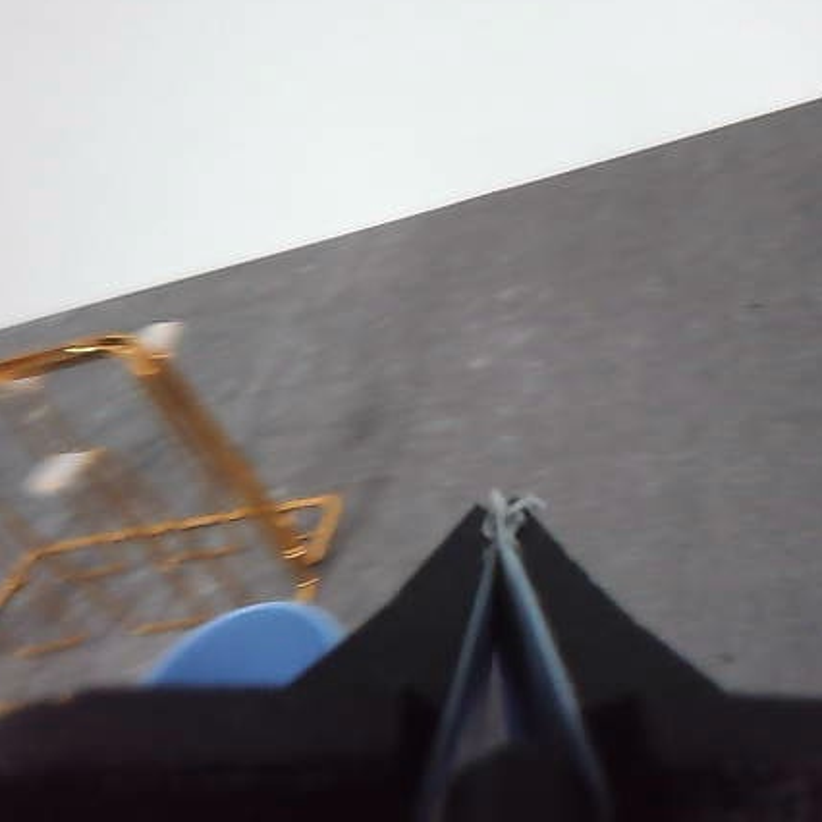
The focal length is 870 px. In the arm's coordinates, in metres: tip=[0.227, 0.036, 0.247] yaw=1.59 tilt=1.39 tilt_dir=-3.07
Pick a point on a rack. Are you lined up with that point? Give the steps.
Rack: pixel (128, 354)
Where the gripper would land if lowered vertically: below the picture
Gap right in the picture ≈ -0.187 m
Gap up in the picture ≈ 0.219 m
Picture right, in the arm's axes = (cos(yaw), sin(yaw)) = (cos(1.59), sin(1.59)) = (-0.019, 1.000)
Picture up, in the arm's axes = (-sin(yaw), cos(yaw)) = (-1.000, -0.019)
Move = gap right × picture right + gap up × picture up = -0.187 × (-0.019, 1.000) + 0.219 × (-1.000, -0.019) = (-0.215, -0.191) m
Target = tip + move = (0.227, 0.036) + (-0.215, -0.191) = (0.012, -0.155) m
Length of the move = √((-0.215)² + (-0.191)²) = 0.288 m
Lined up (within 0.02 m)? 0.288 ≥ 0.02, so no
